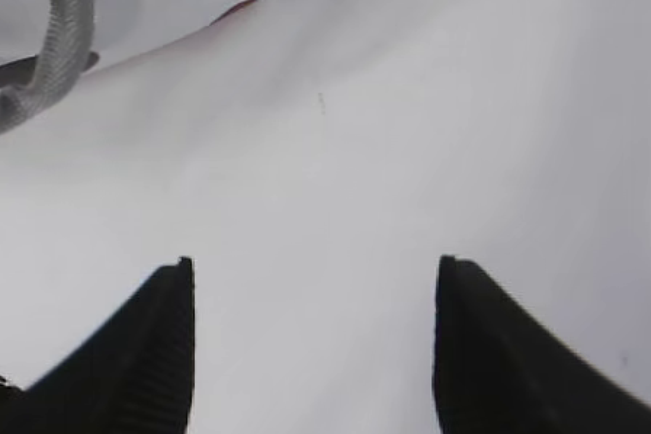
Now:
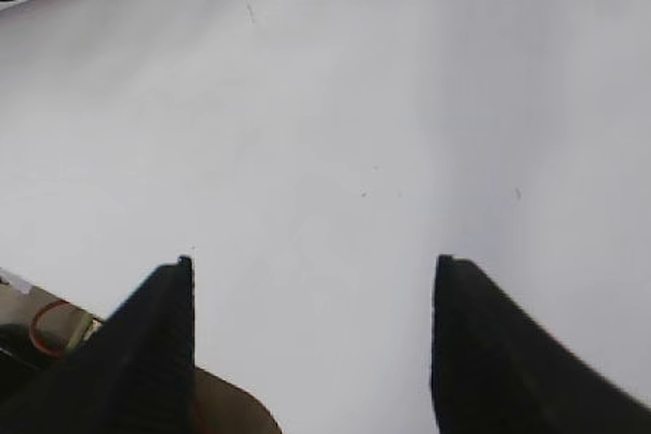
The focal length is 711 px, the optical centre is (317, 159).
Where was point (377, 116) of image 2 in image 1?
[461, 244]
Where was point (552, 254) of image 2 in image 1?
out of view
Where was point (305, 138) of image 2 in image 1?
[373, 263]
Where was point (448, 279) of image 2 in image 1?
on the gripper
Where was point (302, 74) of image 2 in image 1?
[377, 184]
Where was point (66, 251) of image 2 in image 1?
hidden
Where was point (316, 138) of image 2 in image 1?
[385, 265]
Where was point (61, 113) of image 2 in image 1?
[95, 208]
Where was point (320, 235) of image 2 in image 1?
[380, 384]
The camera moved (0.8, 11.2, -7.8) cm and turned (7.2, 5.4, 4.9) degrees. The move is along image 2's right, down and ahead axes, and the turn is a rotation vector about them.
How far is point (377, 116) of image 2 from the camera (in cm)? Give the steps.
In image 1: (461, 244)
Lens distortion: small
With the camera's turn undone = (461, 244) rotated by (-7.2, -5.4, -4.9) degrees = (405, 324)
Disparity in y = 324 - 116 = 208 px
Pixels from centre = 324 - 159 = 165 px
Depth = (focal length · move down - pixels from centre · move ahead) / disparity = (711 · 11.2 - 165 · (-7.8)) / 208 = (7963.2 - (-1287)) / 208 = 9250.2 / 208 = 44.5 cm
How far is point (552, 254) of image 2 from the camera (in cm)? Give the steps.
In image 1: out of view, so can't triangulate
Estimated depth ≈ 43.2 cm
